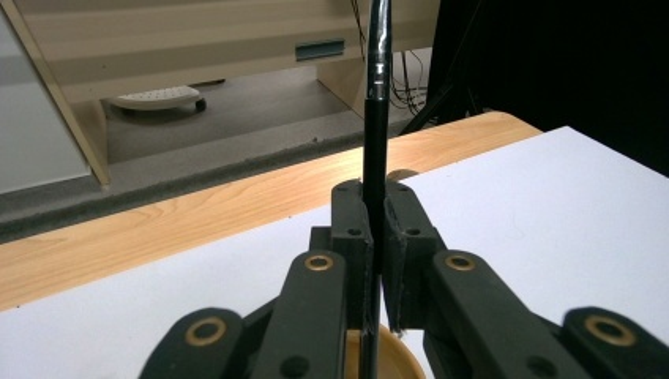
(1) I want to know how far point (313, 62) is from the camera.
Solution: 139.3 cm
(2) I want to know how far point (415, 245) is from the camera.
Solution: 7.6 cm
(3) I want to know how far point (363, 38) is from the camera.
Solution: 141.4 cm
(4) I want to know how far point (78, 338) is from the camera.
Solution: 21.9 cm
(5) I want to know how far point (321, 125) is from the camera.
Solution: 164.8 cm
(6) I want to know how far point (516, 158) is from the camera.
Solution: 39.3 cm
